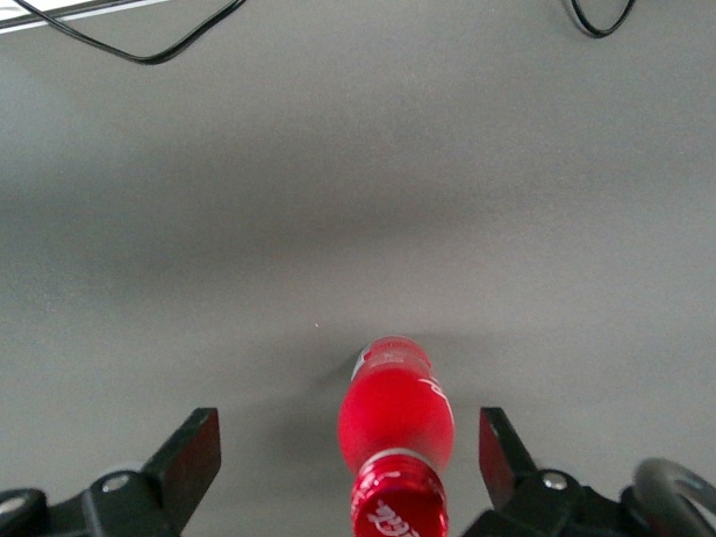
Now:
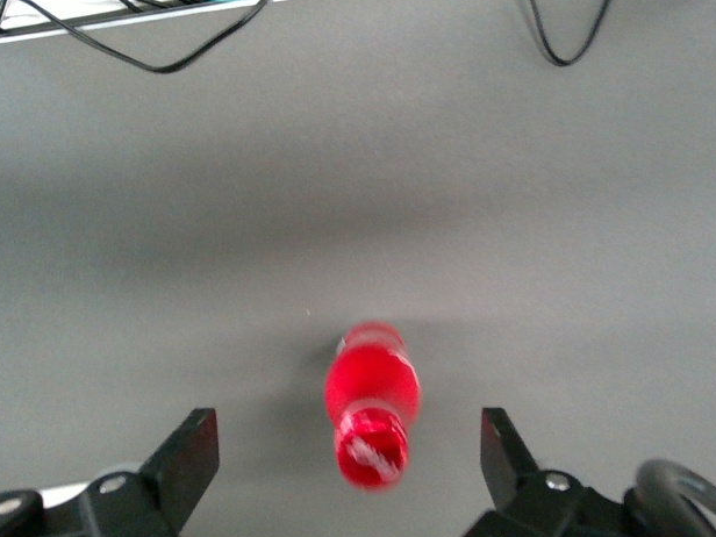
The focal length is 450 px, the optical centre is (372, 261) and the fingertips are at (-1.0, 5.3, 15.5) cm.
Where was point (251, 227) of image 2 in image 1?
[253, 229]
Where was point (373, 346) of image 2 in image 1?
[399, 368]
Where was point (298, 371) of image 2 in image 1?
[309, 385]
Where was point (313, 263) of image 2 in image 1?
[321, 268]
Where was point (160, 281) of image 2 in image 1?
[158, 290]
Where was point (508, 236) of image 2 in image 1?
[542, 232]
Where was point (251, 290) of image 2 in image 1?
[255, 298]
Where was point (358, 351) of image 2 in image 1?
[381, 373]
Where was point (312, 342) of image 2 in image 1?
[322, 354]
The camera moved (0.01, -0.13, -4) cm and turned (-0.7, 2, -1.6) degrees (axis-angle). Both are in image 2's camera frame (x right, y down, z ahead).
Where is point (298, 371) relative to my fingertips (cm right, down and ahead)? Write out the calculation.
In image 1: (309, 385)
Lens distortion: small
With the camera's turn undone = (309, 385) rotated by (0.7, -2, 1.6) degrees = (290, 378)
Disparity in x = 290 - 298 = -8 px, too small to triangulate
Estimated depth: about 34.9 cm
Right of the camera = (x - centre x) * depth / focal length = (298 - 372) * 34.9 / 450 = -5.7 cm
Down from the camera = (y - centre y) * depth / focal length = (371 - 261) * 34.9 / 450 = 8.5 cm
From the fingertips = (right, down, depth) - fingertips = (-5.7, 8.5, 34.9) - (-1.0, 5.3, 15.5) = (-4.7, 3.2, 19.4) cm
Between the fingers? no
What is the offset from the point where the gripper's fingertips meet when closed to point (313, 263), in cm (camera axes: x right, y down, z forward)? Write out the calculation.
In image 1: (321, 268)
Lens distortion: small
With the camera's turn undone = (321, 268) rotated by (0.7, -2, 1.6) degrees = (305, 261)
Disparity in x = 305 - 313 = -8 px, too small to triangulate
Estimated depth: about 34.9 cm
Right of the camera = (x - centre x) * depth / focal length = (313 - 372) * 34.9 / 450 = -4.6 cm
Down from the camera = (y - centre y) * depth / focal length = (263 - 261) * 34.9 / 450 = 0.2 cm
From the fingertips = (right, down, depth) - fingertips = (-4.6, 0.2, 34.9) - (-1.0, 5.3, 15.5) = (-3.6, -5.1, 19.4) cm
Between the fingers? no
